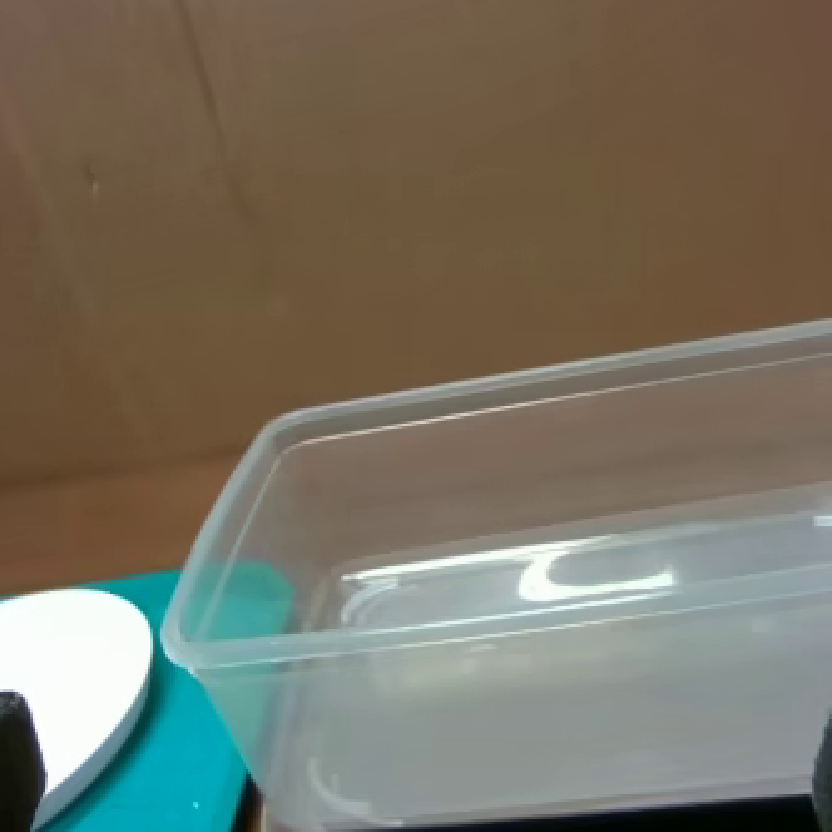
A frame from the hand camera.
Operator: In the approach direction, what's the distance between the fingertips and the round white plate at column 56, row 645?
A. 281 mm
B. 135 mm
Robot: A
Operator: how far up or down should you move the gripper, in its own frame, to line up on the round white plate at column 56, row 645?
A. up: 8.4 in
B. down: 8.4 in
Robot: B
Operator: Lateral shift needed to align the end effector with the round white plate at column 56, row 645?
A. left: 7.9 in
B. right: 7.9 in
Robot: A
